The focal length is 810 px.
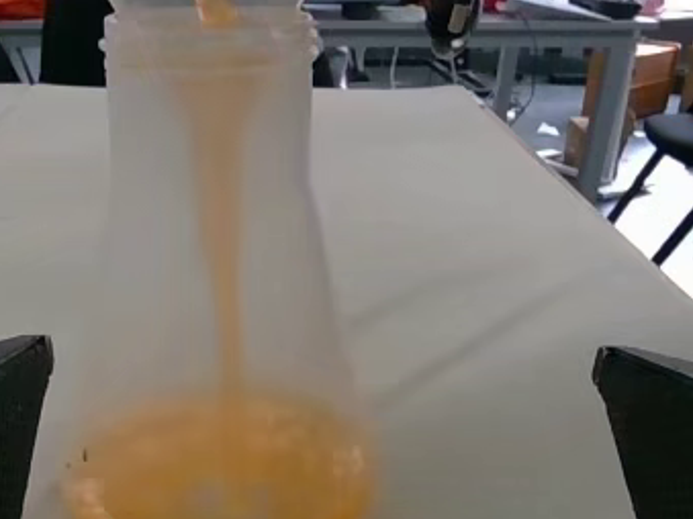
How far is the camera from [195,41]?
0.16 meters

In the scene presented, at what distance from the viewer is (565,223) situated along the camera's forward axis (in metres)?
0.47

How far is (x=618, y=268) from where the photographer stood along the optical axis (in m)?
0.41

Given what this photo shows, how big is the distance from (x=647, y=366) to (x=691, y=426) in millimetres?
12

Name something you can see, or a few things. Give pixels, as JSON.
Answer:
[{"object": "bottle", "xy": [211, 295]}]

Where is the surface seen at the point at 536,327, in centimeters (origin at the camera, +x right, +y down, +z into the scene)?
(7.9, 2.9, 34.6)

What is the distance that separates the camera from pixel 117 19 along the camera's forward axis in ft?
0.53

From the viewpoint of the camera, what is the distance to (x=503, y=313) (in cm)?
35.6

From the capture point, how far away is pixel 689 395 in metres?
0.08

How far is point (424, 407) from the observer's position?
279 mm

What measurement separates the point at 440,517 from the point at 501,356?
0.11 meters

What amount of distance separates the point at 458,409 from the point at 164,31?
17.3cm

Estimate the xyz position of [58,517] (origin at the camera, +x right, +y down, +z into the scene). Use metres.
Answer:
(-0.079, 0.071, 0.209)

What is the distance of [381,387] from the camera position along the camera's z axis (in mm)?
288

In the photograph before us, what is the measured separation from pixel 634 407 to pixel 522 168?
1.589ft
